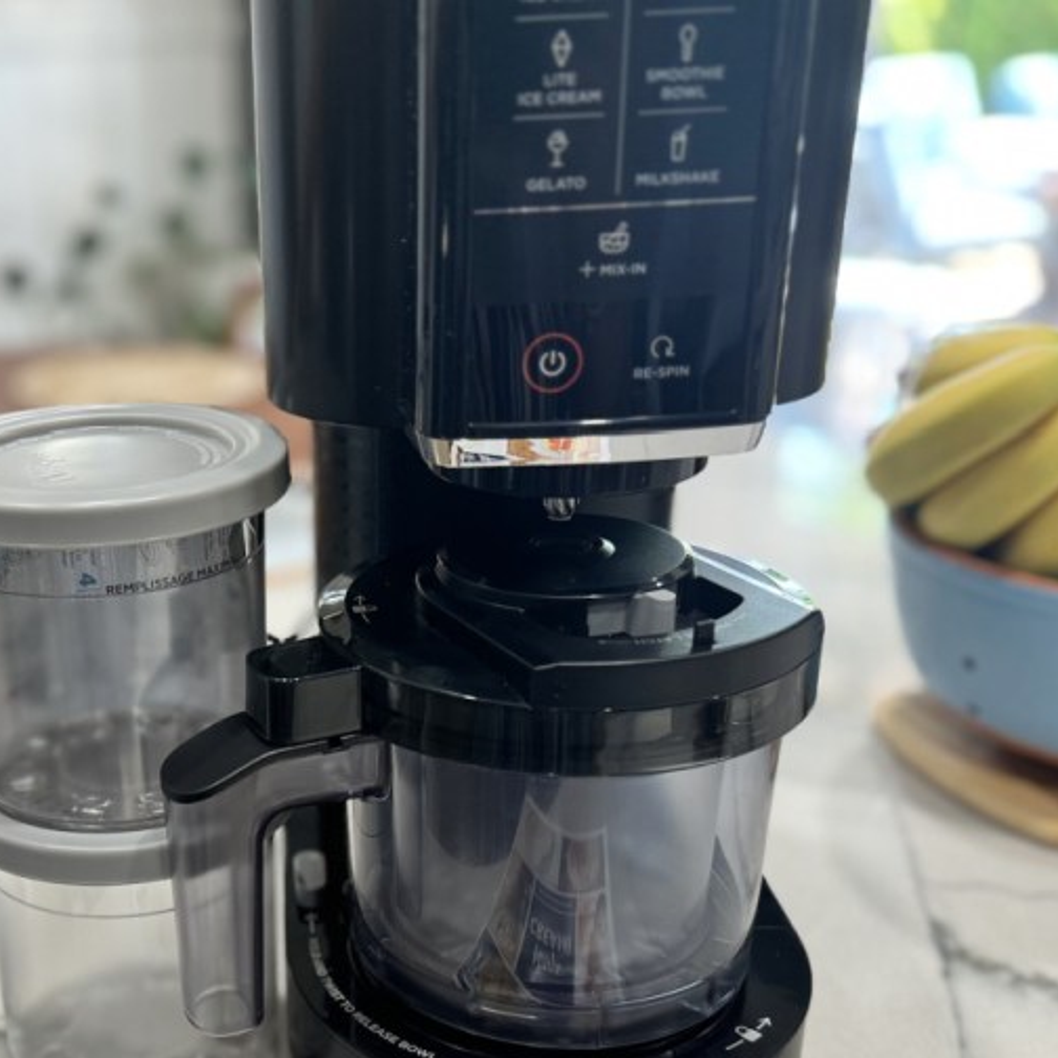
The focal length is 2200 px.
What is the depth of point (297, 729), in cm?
54.5
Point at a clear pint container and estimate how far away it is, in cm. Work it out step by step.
Position in the image: (97, 590)
Edges: (59, 826), (127, 406)
Size in the image = sqrt((127 - 59)**2 + (826 - 406)**2) = 425 px
Real size ~ 11.6 cm
Depth = focal length * real size / size in the image = 2200 * 11.6 / 425 = 60.0 cm
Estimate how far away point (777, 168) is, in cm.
51.1
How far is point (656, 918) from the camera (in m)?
0.57
